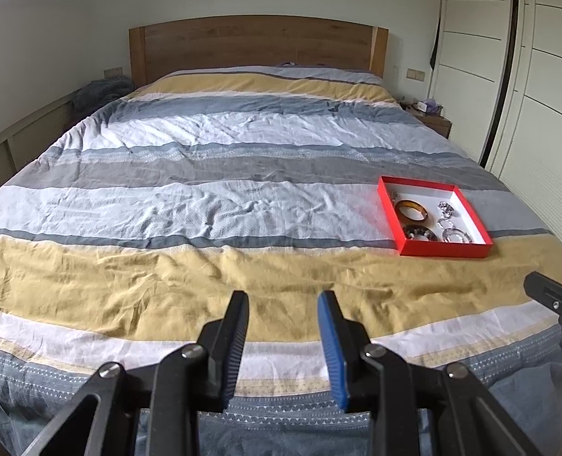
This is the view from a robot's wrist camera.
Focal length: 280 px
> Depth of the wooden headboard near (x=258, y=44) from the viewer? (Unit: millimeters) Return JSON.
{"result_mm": 1611}
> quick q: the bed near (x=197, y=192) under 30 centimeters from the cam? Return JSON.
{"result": false}
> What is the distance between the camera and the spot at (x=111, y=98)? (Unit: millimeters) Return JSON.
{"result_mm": 1514}
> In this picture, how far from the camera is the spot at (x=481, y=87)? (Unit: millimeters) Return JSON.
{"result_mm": 1312}
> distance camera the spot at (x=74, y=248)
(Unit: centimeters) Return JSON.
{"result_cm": 40.2}
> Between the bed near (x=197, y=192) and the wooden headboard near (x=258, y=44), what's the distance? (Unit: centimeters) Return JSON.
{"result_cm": 157.9}
